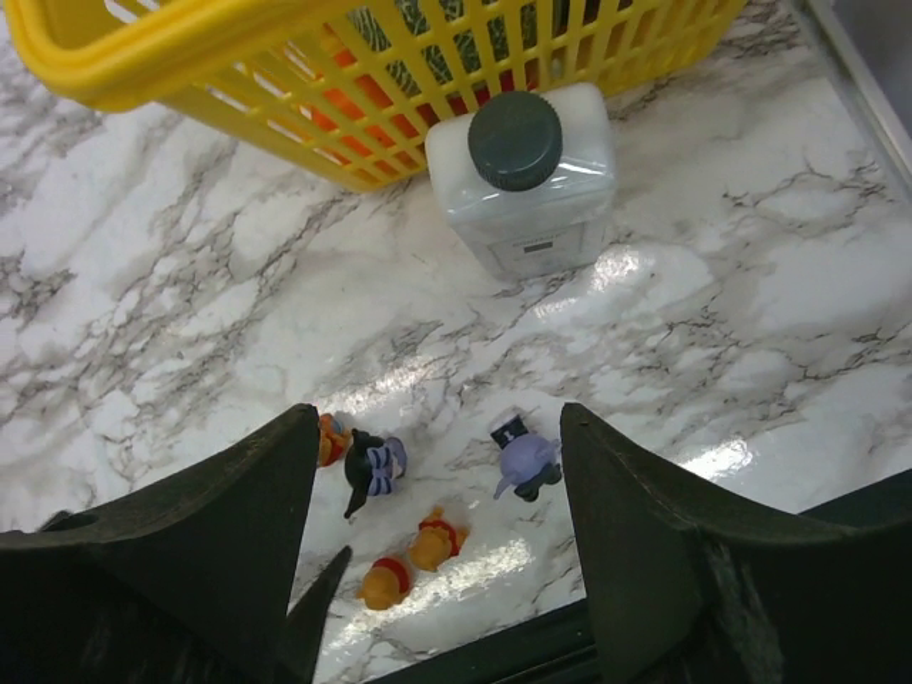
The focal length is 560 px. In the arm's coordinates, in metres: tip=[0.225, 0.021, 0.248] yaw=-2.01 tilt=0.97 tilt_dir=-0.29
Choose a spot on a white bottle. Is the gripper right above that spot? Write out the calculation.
White bottle: pixel (520, 171)
Going straight down, the gripper lands at: (523, 401)
Gap right in the picture ≈ 0.018 m
Gap up in the picture ≈ 0.089 m
Picture right, in the arm's axes = (cos(yaw), sin(yaw)) = (cos(-2.01), sin(-2.01)) = (-0.425, -0.905)
Picture up, in the arm's axes = (-sin(yaw), cos(yaw)) = (0.905, -0.425)
Move = gap right · picture right + gap up · picture up = 0.018 · (-0.425, -0.905) + 0.089 · (0.905, -0.425) = (0.073, -0.054) m
Goal = tip + move = (0.225, 0.021) + (0.073, -0.054) = (0.298, -0.033) m
Distance to move = √(0.073² + (-0.054)²) = 0.091 m
Lined up (within 0.02 m)? 0.091 ≥ 0.02, so no
